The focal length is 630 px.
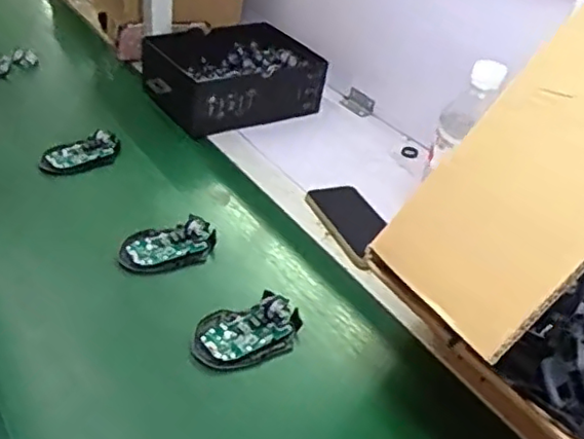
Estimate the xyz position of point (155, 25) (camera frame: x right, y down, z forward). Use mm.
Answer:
(-221, -311, 1000)

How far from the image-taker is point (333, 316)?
2.221 feet

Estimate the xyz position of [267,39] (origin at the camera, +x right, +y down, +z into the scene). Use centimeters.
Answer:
(-4.5, -29.8, 106.1)

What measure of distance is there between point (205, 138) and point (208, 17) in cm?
28.9

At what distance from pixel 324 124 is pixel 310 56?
115 mm

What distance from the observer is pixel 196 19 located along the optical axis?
1068 millimetres

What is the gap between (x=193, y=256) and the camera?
71.9cm

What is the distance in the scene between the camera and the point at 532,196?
1.449 ft

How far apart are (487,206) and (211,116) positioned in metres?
0.53

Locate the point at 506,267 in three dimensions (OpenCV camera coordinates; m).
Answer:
(0.136, 0.032, 0.428)

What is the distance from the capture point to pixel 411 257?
501 mm

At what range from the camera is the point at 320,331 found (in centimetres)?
64.8

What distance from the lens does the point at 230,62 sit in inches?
41.76

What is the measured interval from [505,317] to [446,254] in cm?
7.7

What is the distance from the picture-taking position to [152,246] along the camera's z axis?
710 millimetres

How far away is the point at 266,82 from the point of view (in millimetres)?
946

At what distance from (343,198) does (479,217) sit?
38.9 centimetres

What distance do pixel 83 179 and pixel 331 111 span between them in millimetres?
406
